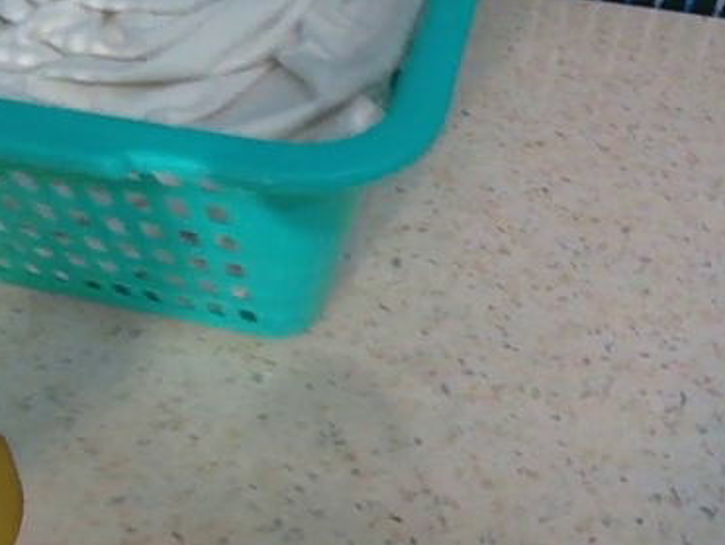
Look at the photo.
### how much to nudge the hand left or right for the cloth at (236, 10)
left 7.2 centimeters

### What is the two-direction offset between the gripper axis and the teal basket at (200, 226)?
left 5.0 centimeters, then down 2.2 centimeters

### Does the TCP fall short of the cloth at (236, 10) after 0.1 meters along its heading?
yes

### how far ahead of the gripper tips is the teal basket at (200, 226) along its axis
10.3 centimeters

